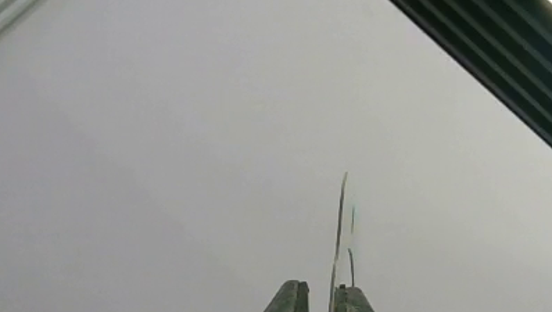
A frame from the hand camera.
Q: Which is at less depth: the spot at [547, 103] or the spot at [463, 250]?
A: spot at [463, 250]
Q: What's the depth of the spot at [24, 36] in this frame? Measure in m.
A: 0.836
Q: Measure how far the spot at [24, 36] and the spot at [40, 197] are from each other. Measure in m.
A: 0.218
